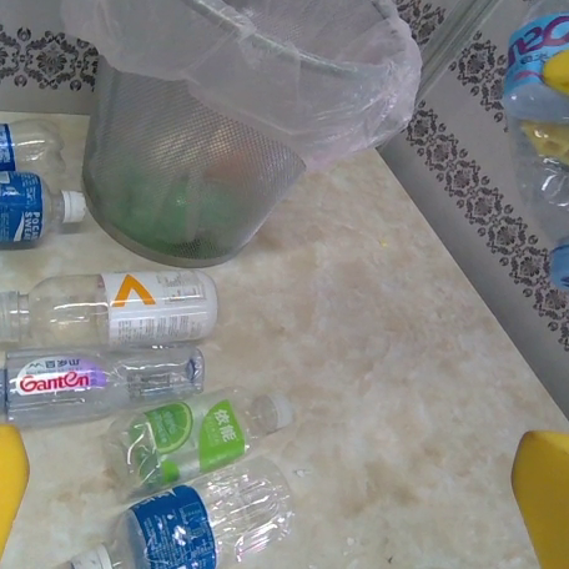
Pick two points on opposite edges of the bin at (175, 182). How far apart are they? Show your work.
True size ≈ 28.7 cm
Edge pixels: (91, 118), (408, 118)
Size in pixels = 408 - 91 = 317 px
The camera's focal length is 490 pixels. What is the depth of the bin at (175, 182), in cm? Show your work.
Distance = focal length · true size / size in pixels = 490 · 28.7 / 317 = 44.4 cm
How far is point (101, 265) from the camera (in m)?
0.498
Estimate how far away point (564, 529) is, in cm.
8.0
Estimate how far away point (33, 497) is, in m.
0.356
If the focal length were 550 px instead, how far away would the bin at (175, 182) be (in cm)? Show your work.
Distance = focal length · true size / size in pixels = 550 · 28.7 / 317 = 49.8 cm
